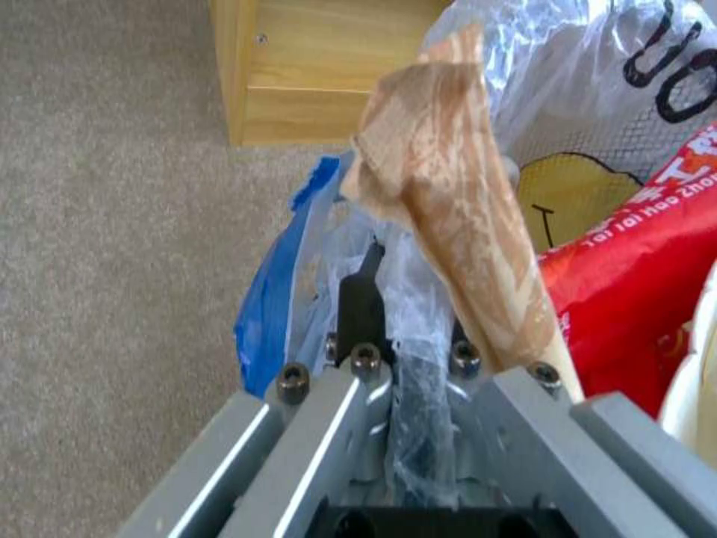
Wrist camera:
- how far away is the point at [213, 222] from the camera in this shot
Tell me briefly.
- About 488 millimetres from the camera.
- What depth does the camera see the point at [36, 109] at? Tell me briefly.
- Roughly 457 millimetres from the viewpoint.
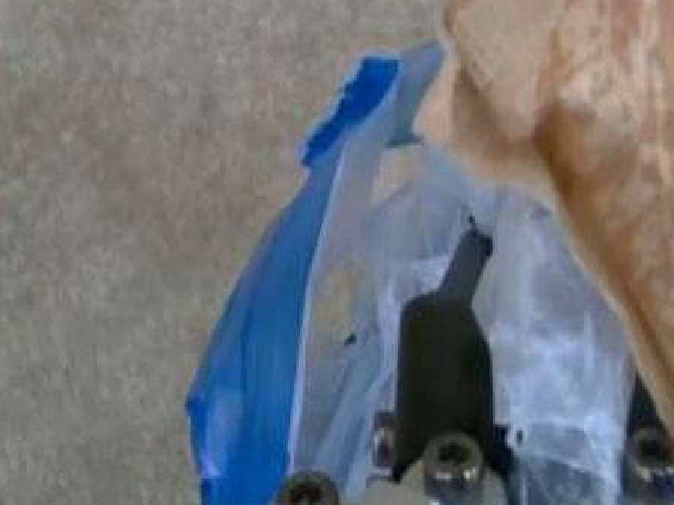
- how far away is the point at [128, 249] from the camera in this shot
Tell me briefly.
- About 418 millimetres from the camera.
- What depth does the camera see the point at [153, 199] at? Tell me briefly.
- Roughly 428 millimetres from the viewpoint.
